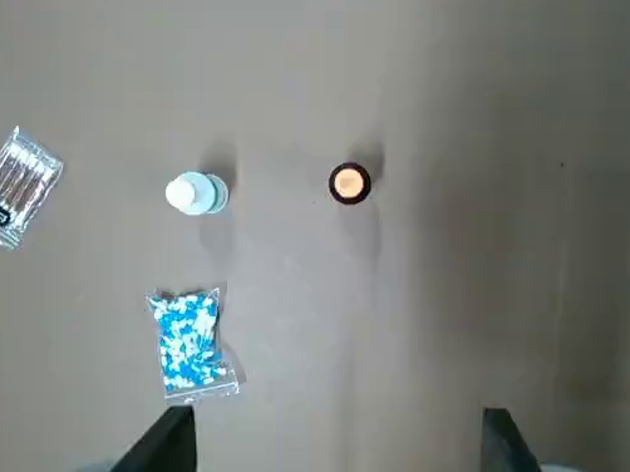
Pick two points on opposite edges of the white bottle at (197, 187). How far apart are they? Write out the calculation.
Actual size ≈ 4.4 cm
Edge pixels: (197, 172), (197, 215)
Size in the image = 215 - 172 = 43 px
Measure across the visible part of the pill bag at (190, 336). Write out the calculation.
Actual size ≈ 13.1 cm
Edge pixels: (183, 293), (202, 396)
Size in the image = √((202 - 183)² + (396 - 293)²) = 105 px
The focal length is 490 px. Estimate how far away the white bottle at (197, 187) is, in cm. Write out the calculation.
Distance = focal length × actual size / size in the image = 490 × 4.4 / 43 = 50.1 cm
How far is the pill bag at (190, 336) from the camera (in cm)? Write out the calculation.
Distance = focal length × actual size / size in the image = 490 × 13.1 / 105 = 61.1 cm
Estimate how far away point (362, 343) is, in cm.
60.3
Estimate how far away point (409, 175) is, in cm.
58.0
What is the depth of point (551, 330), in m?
0.603
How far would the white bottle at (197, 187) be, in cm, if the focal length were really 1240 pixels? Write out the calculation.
Distance = focal length × actual size / size in the image = 1240 × 4.4 / 43 = 126.9 cm
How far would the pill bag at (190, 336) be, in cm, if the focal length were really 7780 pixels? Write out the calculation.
Distance = focal length × actual size / size in the image = 7780 × 13.1 / 105 = 970.6 cm
